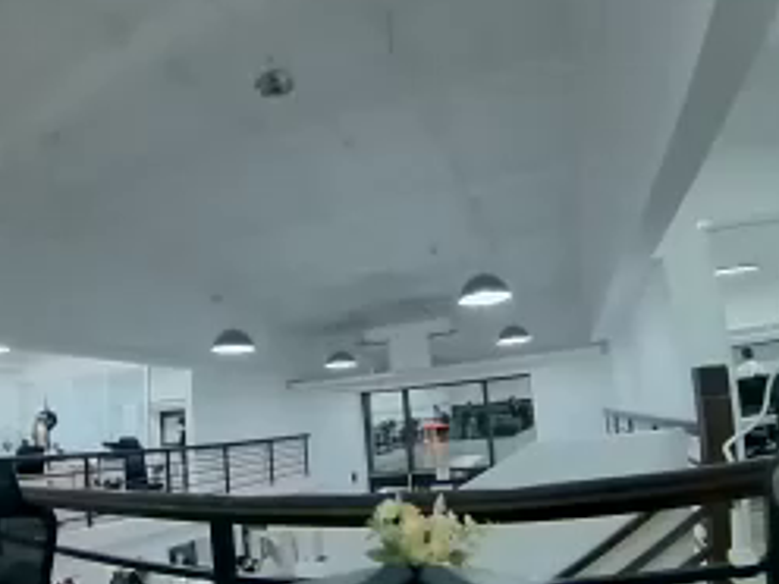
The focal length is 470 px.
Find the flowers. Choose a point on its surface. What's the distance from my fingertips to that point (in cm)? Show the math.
Where the fingertips would meet: at (434, 555), depth ≈ 11.0 cm
Flowers: at (419, 535), depth ≈ 71.4 cm
Forward = object depth − fingertip depth = 71.4 − 11.0 = 60.4 cm
Right of the fingertips ≈ 2.0 cm
Down from the fingertips ≈ 25.8 cm
Distance = √(forward² + right² + down²) = √(60.4² + 2.0² + 25.8²) = 65.7 cm
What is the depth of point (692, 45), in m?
1.139
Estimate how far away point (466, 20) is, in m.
2.512
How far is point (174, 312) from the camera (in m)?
5.083
